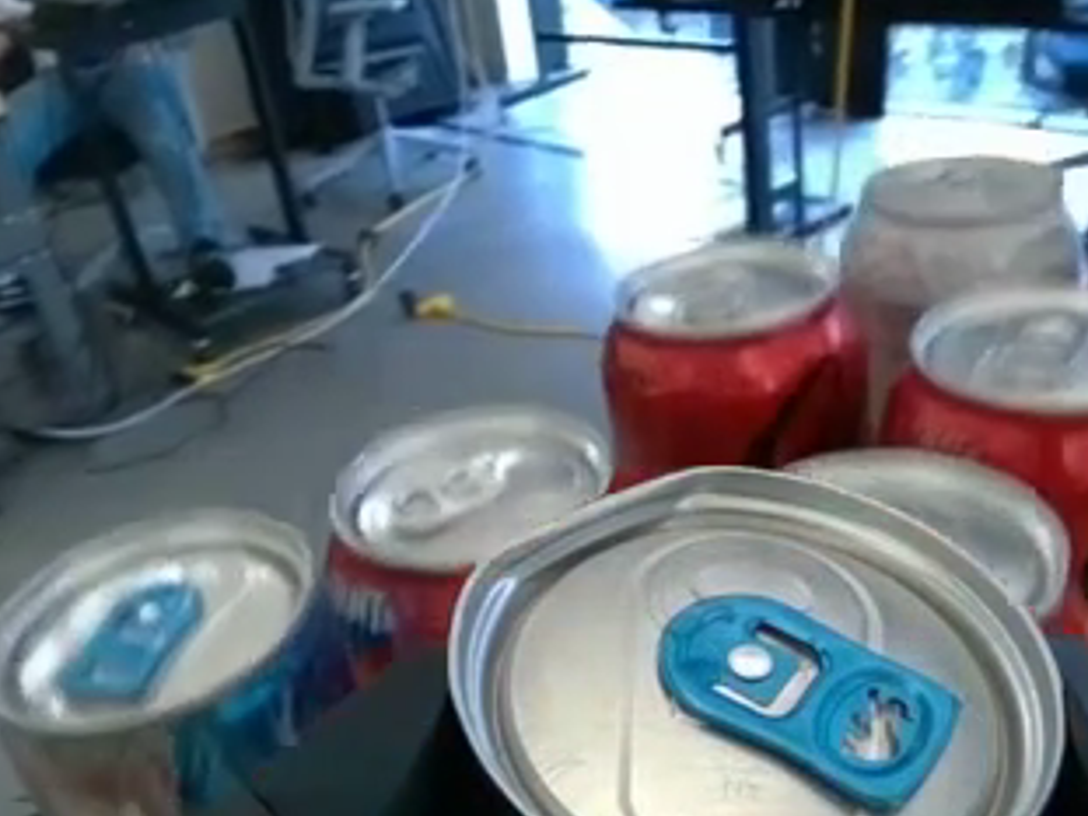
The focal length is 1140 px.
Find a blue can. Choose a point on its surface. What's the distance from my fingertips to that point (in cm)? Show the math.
Where the fingertips would meet: at (647, 691), depth ≈ 11.0 cm
Blue can: at (162, 670), depth ≈ 17.3 cm
Forward = object depth - fingertip depth = 17.3 - 11.0 = 6.3 cm
Right of the fingertips ≈ -6.8 cm
Down from the fingertips ≈ 0.8 cm
Total distance = √(forward² + right² + down²) = √(6.3² + (-6.8)² + 0.8²) = 9.3 cm
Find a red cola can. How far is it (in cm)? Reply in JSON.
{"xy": [1047, 390], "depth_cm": 21.5}
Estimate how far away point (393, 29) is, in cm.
421.5
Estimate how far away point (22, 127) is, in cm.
325.4
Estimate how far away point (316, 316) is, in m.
3.338
